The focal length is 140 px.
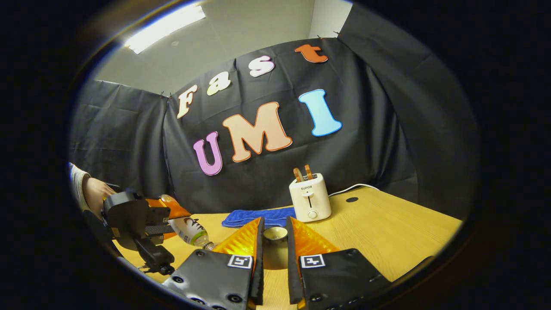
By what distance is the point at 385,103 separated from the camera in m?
0.508

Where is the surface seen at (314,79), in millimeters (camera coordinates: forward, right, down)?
(755, 250, -600)

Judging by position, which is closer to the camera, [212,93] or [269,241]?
[269,241]

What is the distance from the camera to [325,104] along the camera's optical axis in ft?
2.292

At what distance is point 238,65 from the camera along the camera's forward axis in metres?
1.001

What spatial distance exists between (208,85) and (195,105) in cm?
27.0

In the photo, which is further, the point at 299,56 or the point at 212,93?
the point at 212,93

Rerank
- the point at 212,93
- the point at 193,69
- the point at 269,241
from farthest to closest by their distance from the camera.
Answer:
the point at 193,69, the point at 212,93, the point at 269,241

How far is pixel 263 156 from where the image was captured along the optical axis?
2.621 ft

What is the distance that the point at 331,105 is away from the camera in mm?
683

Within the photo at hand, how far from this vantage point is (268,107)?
0.822m

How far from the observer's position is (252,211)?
60.5 cm

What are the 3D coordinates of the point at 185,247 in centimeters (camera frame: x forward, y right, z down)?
(33.0, -34.3, 37.7)

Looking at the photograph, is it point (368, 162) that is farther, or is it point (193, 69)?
point (193, 69)

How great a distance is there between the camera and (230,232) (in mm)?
473

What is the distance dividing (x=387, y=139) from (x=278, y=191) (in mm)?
687

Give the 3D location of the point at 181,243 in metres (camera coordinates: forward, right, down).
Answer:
(0.357, -0.388, 0.389)

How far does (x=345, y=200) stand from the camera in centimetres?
53.4

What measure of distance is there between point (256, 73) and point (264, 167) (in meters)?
0.860

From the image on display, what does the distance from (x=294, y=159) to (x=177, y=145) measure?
988 mm

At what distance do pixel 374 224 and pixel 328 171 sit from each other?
1.368ft

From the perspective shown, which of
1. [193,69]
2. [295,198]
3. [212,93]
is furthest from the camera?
[193,69]

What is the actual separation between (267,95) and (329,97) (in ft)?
1.332
